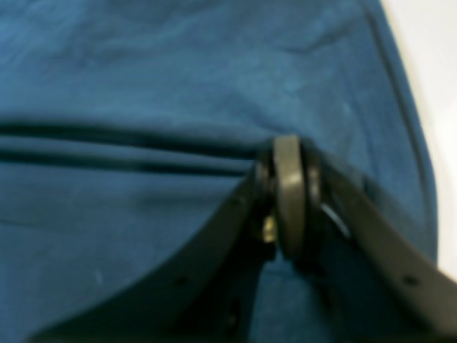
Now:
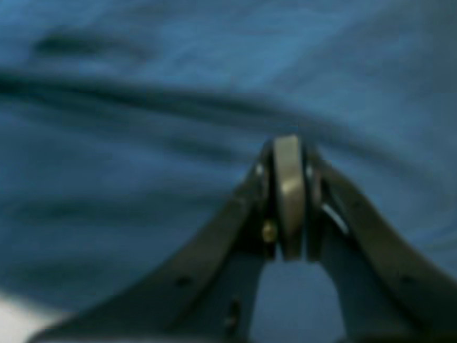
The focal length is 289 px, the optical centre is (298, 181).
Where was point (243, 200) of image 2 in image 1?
on the gripper
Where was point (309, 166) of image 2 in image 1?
on the gripper
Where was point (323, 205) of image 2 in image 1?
on the gripper
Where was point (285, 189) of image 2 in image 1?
moved
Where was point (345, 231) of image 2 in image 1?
on the gripper
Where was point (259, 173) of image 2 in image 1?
on the gripper
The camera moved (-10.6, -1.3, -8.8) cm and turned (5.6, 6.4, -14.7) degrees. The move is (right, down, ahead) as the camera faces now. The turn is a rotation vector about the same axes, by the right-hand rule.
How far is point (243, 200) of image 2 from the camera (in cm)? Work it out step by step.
In image 1: it moves with the camera, so can't triangulate
Estimated depth ≈ 8.4 cm
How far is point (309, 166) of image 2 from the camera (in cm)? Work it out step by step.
In image 1: it moves with the camera, so can't triangulate
Estimated depth ≈ 9.6 cm
